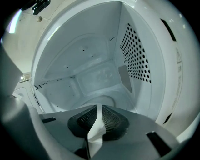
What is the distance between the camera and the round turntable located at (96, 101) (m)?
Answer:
0.227 m
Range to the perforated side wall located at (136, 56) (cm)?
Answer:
4.5 cm
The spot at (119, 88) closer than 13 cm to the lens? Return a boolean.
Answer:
False
